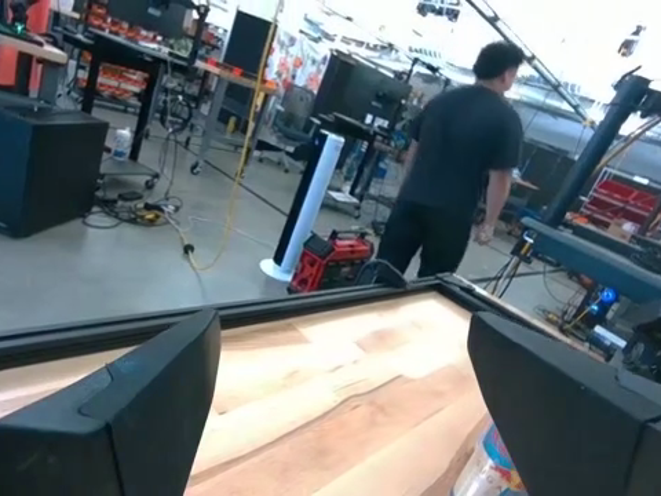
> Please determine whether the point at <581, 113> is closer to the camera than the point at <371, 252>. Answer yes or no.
No
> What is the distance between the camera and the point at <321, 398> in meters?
0.40
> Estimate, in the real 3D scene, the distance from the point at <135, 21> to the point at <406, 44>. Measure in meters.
3.19
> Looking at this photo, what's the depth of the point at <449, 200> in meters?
1.73
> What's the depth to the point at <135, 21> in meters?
2.87
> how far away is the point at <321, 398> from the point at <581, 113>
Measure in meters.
5.16
